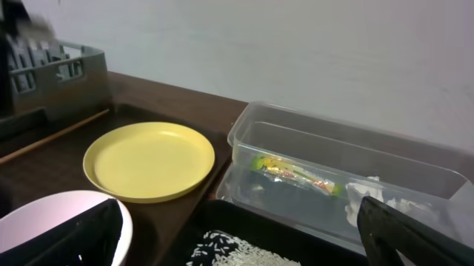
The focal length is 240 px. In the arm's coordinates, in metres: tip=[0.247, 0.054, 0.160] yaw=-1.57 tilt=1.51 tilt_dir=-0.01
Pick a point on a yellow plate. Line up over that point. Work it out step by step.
Yellow plate: at (149, 162)
Going straight down, the gripper lands: below the picture
Error right in the picture ≈ -0.118 m
Error up in the picture ≈ 0.235 m
Picture right, in the arm's axes = (cos(yaw), sin(yaw)) = (cos(-1.57), sin(-1.57)) = (0.001, -1.000)
Picture up, in the arm's axes = (-sin(yaw), cos(yaw)) = (1.000, 0.001)
Move = error right · picture right + error up · picture up = -0.118 · (0.001, -1.000) + 0.235 · (1.000, 0.001) = (0.235, 0.118) m
Target = tip + move = (0.247, 0.054) + (0.235, 0.118) = (0.482, 0.172) m
Distance to move = √(0.235² + 0.118²) = 0.263 m
Already lined up (within 0.02 m)? 0.263 ≥ 0.02, so no
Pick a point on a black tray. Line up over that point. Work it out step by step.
Black tray: at (219, 216)
Going straight down, the gripper lands: below the picture
Error right in the picture ≈ -0.004 m
Error up in the picture ≈ 0.136 m
Picture right, in the arm's axes = (cos(yaw), sin(yaw)) = (cos(-1.57), sin(-1.57)) = (0.001, -1.000)
Picture up, in the arm's axes = (-sin(yaw), cos(yaw)) = (1.000, 0.001)
Move = error right · picture right + error up · picture up = -0.004 · (0.001, -1.000) + 0.136 · (1.000, 0.001) = (0.136, 0.004) m
Target = tip + move = (0.247, 0.054) + (0.136, 0.004) = (0.383, 0.058) m
Distance to move = √(0.136² + 0.004²) = 0.136 m
Already lined up (within 0.02 m)? 0.136 ≥ 0.02, so no
